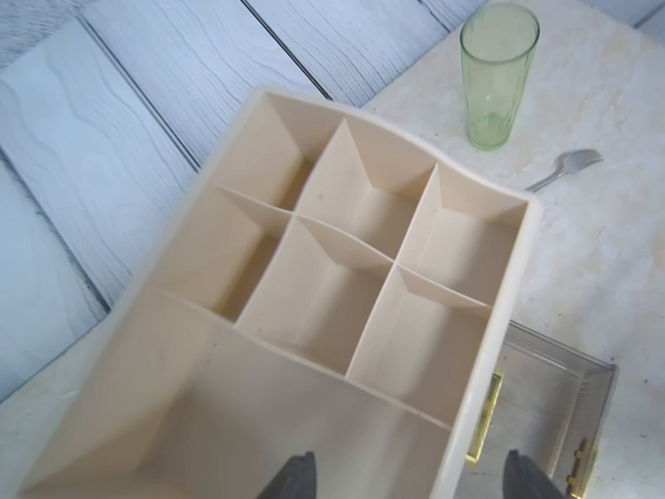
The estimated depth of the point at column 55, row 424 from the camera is 0.160 meters.
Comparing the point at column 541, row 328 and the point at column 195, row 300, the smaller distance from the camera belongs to the point at column 195, row 300.
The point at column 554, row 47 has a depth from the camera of 0.466 meters.
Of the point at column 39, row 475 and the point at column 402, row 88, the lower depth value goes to the point at column 39, row 475.
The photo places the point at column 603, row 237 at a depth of 0.344 meters.
